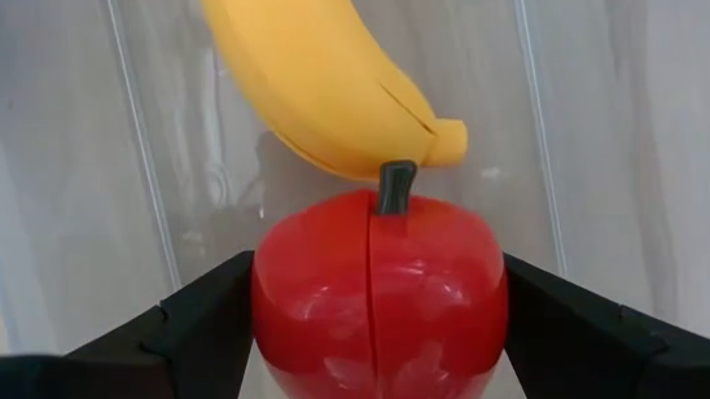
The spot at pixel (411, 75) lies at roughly 11.2 cm from the camera.
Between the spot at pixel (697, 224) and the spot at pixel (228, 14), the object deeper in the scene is the spot at pixel (697, 224).
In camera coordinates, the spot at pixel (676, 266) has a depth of 12.2 cm.
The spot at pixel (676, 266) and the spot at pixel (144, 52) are 15.8 cm apart.
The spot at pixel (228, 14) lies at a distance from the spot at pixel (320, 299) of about 5.4 cm.
